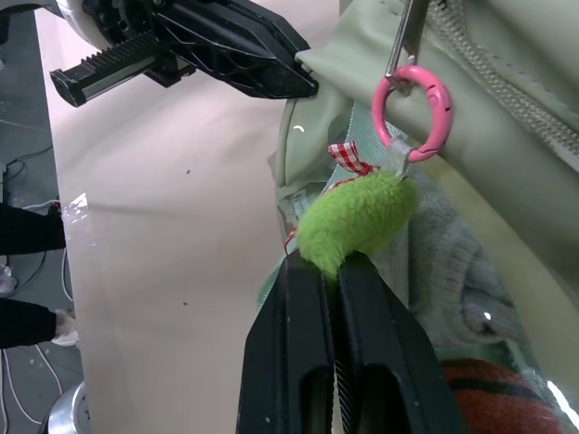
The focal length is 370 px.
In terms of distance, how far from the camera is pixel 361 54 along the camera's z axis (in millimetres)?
103

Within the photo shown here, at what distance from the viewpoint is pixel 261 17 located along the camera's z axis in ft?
0.434

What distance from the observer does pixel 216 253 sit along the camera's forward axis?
24.6 centimetres

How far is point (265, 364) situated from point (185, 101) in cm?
29.2

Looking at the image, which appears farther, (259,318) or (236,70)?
(236,70)

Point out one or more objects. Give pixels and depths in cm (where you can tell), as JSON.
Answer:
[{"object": "pink ring", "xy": [411, 107]}, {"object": "plush", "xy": [355, 224], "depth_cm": 7.9}]

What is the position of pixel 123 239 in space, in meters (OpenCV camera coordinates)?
(-0.124, 0.017, 0.272)

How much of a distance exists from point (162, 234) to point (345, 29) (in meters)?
0.201

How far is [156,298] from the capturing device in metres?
0.245

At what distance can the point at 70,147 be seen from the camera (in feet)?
1.081

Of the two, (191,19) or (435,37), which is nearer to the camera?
(435,37)

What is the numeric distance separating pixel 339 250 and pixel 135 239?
22.8 centimetres

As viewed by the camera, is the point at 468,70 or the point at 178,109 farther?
the point at 178,109

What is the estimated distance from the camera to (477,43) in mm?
77

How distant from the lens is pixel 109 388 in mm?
228

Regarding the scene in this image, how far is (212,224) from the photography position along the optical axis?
25.6 centimetres

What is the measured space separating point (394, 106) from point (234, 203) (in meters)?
0.183

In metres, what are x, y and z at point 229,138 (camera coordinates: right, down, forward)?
(-0.047, -0.061, 0.284)
